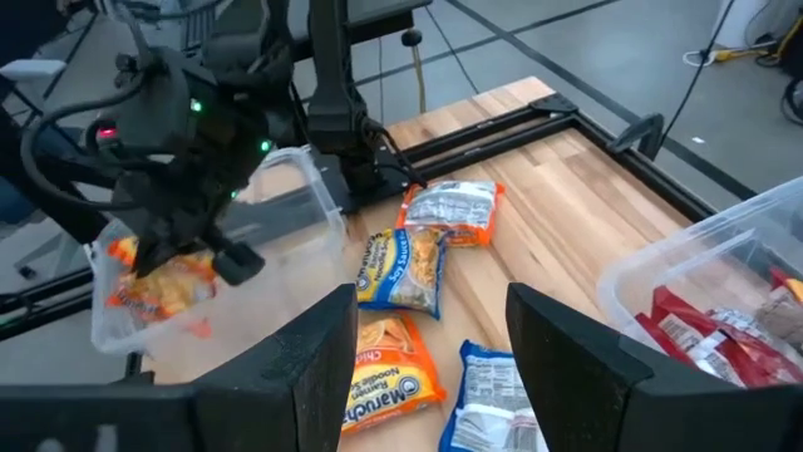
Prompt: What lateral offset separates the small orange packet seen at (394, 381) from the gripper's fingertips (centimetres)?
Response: left by 1.4 cm

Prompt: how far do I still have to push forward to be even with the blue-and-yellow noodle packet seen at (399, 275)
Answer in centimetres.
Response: about 33.5 cm

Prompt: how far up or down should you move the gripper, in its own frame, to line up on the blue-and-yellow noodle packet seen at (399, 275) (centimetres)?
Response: down by 16.6 cm

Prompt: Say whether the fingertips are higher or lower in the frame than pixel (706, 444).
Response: higher

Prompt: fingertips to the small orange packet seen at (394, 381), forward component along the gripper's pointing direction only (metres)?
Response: about 0.236 m

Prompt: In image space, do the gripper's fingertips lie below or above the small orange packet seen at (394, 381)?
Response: above

